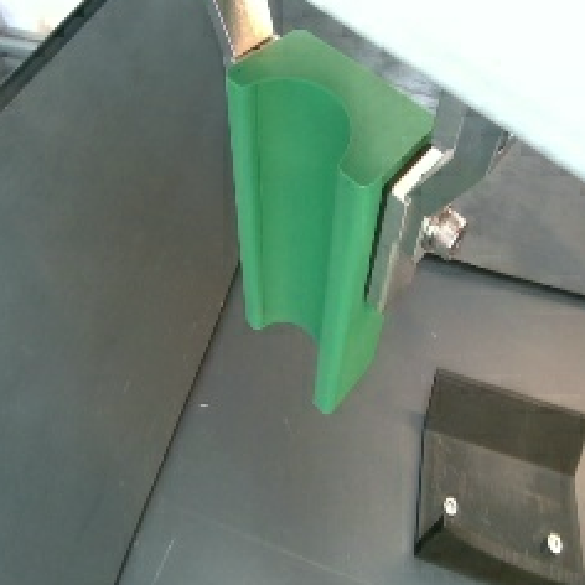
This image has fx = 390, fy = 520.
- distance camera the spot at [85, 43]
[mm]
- 329 mm
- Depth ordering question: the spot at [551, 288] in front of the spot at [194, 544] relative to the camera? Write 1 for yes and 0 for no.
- 0
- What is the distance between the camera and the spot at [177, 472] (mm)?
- 323 mm
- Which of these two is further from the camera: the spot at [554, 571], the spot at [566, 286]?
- the spot at [566, 286]
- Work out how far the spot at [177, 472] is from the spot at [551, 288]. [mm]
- 390 mm
